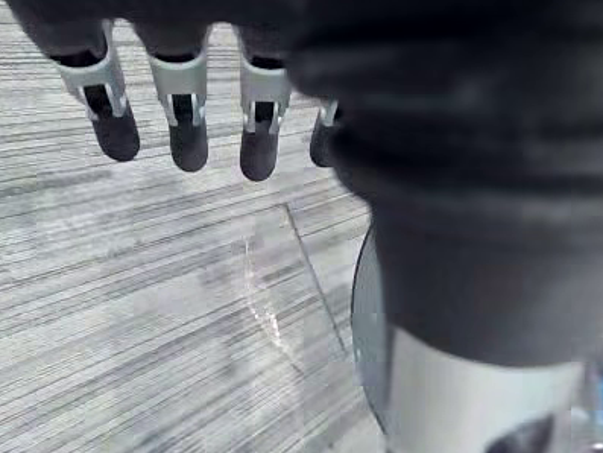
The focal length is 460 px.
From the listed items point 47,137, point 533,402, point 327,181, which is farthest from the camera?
point 327,181

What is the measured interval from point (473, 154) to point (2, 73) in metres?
0.704

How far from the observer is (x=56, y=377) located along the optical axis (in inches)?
20.48

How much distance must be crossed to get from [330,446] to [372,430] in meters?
0.106

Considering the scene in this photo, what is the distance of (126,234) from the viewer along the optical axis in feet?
2.071

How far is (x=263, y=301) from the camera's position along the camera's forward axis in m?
0.753

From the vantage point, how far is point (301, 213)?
2.837 ft

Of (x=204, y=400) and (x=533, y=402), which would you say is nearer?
(x=533, y=402)

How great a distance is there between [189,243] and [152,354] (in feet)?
0.581

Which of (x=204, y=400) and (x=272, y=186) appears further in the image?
(x=272, y=186)

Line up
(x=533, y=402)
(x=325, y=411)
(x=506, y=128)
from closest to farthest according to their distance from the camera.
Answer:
(x=506, y=128) → (x=533, y=402) → (x=325, y=411)

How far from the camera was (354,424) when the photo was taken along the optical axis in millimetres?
805

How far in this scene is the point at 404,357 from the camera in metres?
0.079

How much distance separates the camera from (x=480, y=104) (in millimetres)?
51

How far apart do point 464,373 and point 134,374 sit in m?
0.593

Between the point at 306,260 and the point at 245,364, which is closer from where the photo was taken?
the point at 245,364

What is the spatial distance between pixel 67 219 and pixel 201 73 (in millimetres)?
524

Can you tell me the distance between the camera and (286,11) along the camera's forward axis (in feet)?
0.212

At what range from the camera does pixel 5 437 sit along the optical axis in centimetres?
46.8

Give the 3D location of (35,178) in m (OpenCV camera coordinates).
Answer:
(-0.352, -0.064, 0.572)

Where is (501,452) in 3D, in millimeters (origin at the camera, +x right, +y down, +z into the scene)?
(36, 41, 86)

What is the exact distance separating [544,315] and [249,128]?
0.137 metres

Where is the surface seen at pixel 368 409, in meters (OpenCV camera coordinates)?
(0.118, 0.332, 0.833)
